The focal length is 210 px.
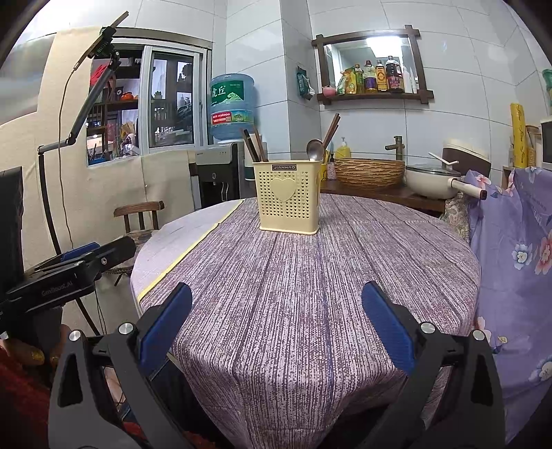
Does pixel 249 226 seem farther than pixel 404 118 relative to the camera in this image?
No

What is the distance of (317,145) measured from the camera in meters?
0.42

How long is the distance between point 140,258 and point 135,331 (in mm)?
366

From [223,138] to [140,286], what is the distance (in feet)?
3.27

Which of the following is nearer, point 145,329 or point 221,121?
point 145,329

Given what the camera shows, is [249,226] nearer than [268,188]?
No

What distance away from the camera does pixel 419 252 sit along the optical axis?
0.33 meters

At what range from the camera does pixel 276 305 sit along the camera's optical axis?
24.0cm

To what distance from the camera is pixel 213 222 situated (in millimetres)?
558

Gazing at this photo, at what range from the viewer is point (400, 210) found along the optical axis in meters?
0.59

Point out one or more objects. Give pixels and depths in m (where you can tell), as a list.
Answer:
- wicker basket (369,171): 0.863 m
- metal spoon (315,149): 0.430 m
- floral purple cloth (514,242)
- lidded pan (431,181): 0.671 m

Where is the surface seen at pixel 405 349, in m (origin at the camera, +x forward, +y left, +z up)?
(0.061, -0.051, -0.050)

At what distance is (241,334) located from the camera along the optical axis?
195 millimetres

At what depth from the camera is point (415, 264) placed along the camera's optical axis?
0.964 feet

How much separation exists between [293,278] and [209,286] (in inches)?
4.64

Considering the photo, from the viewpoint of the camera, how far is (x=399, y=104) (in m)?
0.99

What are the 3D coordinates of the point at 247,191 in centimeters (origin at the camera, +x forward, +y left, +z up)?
(110.8, 15.4, 16.8)

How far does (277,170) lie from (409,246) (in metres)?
0.31
